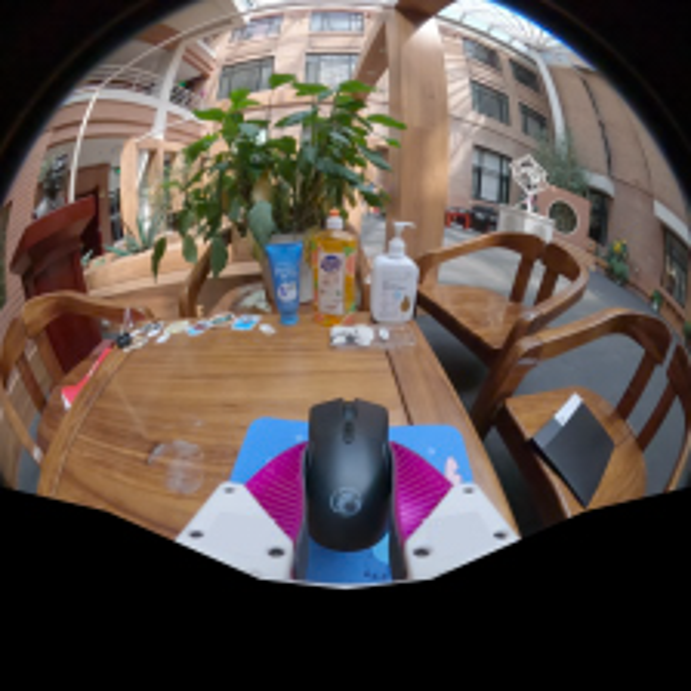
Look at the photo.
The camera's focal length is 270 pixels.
> Distance from camera to the point at (436, 411) minus distance to the point at (266, 541): what is it (cm)? Roughly is fine. Write numbers in words.
Twenty-seven centimetres
> Out of the point at (266, 328) and the point at (559, 371), which is closer in?
The point at (266, 328)
> Estimate the camera's range to the point at (180, 146). Use cm. Roughly is fine. Write numbers in words.
Four hundred twelve centimetres
> farther from camera: the point at (214, 362) or the point at (421, 516)?
The point at (214, 362)
